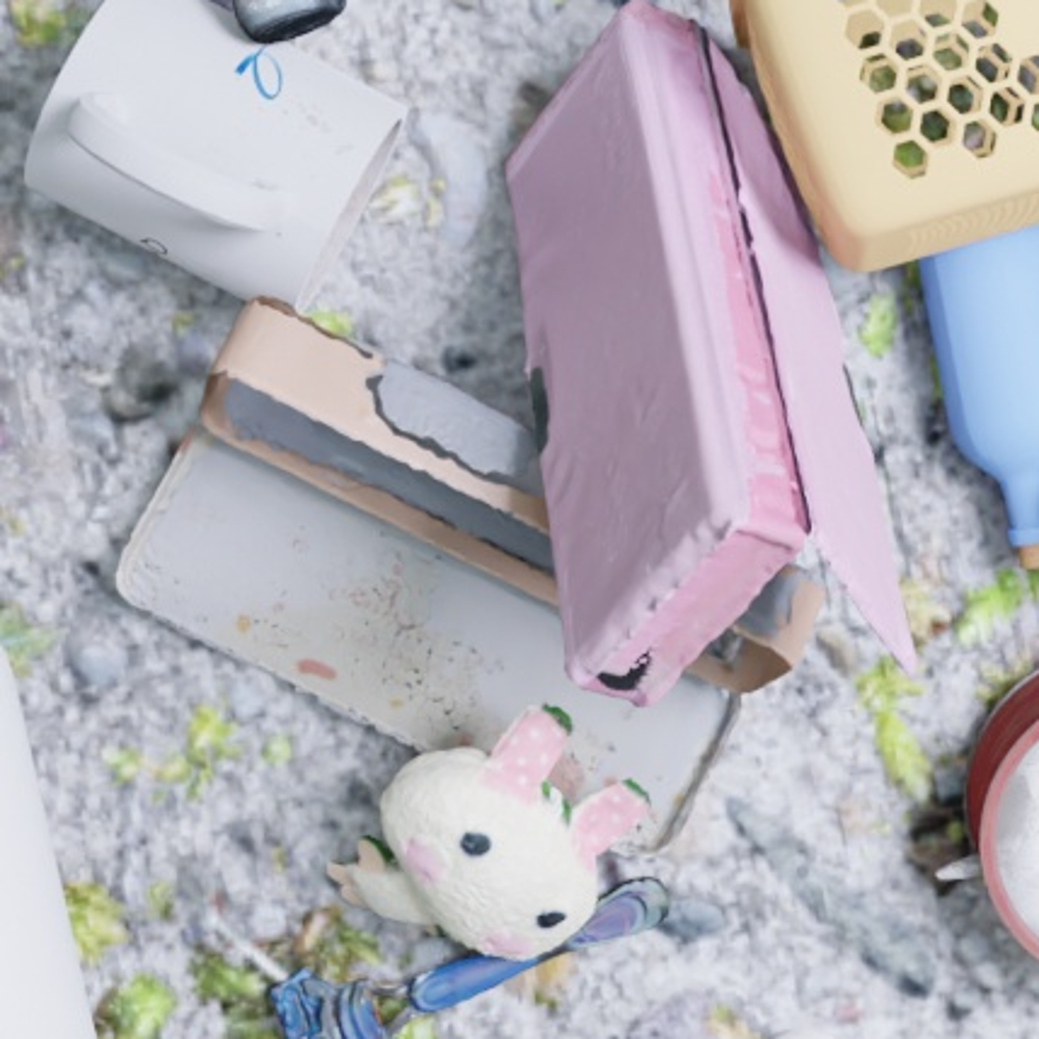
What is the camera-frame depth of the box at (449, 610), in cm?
74.4
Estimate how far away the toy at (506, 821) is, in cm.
74.3
